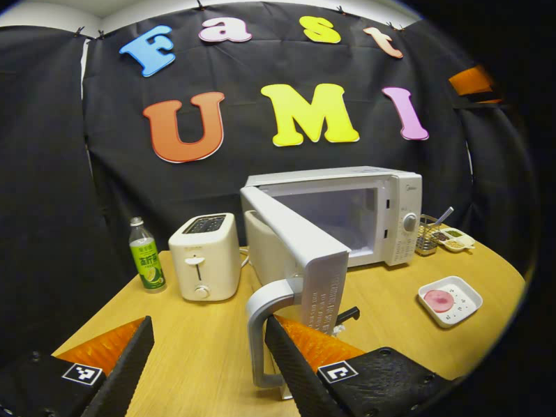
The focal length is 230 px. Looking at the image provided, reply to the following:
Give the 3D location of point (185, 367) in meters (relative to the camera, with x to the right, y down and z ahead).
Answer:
(-0.114, 0.263, 0.225)

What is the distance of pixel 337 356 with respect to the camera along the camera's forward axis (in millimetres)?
85

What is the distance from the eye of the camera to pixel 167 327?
311mm

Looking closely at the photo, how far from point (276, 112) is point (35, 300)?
3.596 ft

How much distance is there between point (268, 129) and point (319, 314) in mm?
721

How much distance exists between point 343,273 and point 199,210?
672 millimetres

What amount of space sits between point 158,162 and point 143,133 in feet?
0.461

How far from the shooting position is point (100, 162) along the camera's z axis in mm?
598

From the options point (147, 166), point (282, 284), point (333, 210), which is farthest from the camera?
point (147, 166)

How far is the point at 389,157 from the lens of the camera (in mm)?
796

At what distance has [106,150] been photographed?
0.599 meters

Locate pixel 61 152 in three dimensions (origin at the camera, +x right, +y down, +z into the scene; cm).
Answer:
(-67.8, -24.0, 45.0)

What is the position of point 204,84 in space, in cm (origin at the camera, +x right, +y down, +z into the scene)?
(-22.7, -52.3, 67.1)

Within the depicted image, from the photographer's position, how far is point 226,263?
39.3 centimetres

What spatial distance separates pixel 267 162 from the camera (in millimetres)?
755

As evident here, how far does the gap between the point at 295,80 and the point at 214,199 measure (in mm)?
601

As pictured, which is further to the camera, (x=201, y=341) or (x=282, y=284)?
(x=201, y=341)

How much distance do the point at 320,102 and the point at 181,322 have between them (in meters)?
0.881

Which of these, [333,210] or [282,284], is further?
[333,210]

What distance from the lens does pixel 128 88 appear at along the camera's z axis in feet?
1.944

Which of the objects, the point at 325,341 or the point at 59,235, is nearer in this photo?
the point at 325,341

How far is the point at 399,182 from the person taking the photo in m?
0.414

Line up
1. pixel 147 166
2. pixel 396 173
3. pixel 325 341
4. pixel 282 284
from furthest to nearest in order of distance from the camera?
pixel 147 166 → pixel 396 173 → pixel 282 284 → pixel 325 341
